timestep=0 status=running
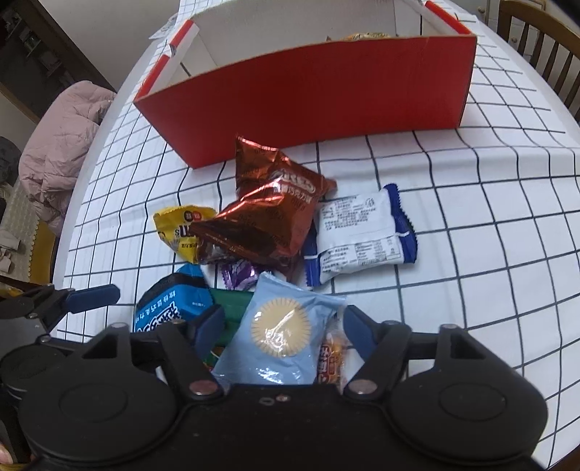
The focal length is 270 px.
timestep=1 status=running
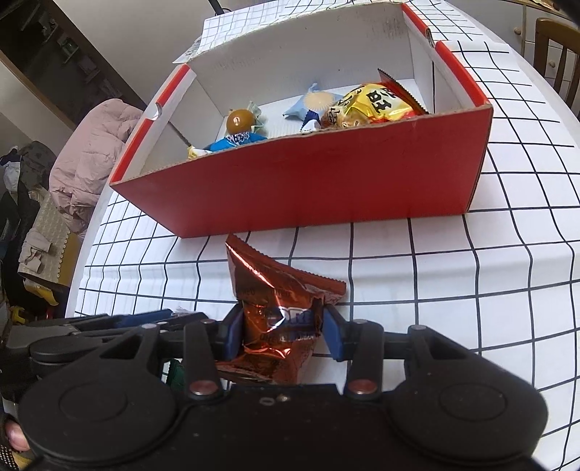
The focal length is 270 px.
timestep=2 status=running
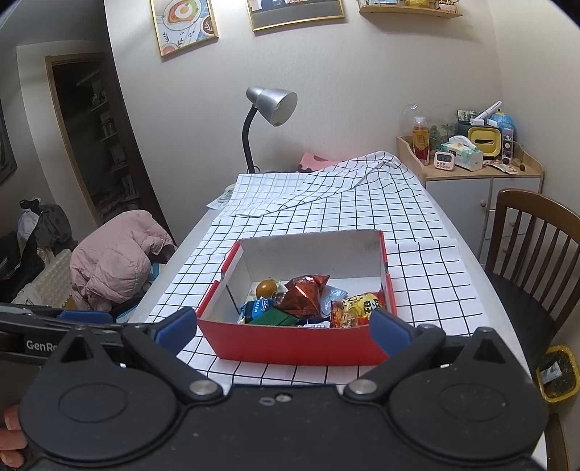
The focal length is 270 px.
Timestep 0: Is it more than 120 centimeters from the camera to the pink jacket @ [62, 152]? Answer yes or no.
no
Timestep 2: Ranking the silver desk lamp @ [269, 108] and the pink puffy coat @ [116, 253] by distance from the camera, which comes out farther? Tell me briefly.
It would be the pink puffy coat.
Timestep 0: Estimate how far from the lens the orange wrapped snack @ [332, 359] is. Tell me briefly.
It's 16.1 centimeters away.
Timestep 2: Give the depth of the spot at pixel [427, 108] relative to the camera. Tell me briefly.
I'd estimate 93.5 centimeters.
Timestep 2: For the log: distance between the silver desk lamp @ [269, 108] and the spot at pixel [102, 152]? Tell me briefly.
Around 315.6 centimeters, point to point.
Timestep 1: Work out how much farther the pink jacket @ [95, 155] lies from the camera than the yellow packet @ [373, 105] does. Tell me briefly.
Around 59.7 centimeters deeper.
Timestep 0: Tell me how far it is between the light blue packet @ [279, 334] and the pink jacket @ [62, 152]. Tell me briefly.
About 101.3 centimeters.
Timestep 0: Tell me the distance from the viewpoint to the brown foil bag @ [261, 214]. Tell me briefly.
Around 16.2 centimeters.
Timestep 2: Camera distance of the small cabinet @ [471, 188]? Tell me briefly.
79.1 centimeters or so.
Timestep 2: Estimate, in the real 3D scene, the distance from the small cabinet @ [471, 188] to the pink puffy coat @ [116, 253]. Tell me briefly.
Somewhere around 144.0 centimeters.
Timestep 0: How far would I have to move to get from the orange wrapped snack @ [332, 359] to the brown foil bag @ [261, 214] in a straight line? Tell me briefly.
Roughly 10.2 centimeters.
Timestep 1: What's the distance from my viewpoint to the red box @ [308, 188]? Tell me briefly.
About 17.3 centimeters from the camera.
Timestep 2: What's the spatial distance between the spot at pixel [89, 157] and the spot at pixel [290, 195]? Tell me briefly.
~316.1 centimeters
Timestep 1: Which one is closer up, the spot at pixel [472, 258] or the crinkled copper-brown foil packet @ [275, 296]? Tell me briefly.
The crinkled copper-brown foil packet @ [275, 296] is in front.
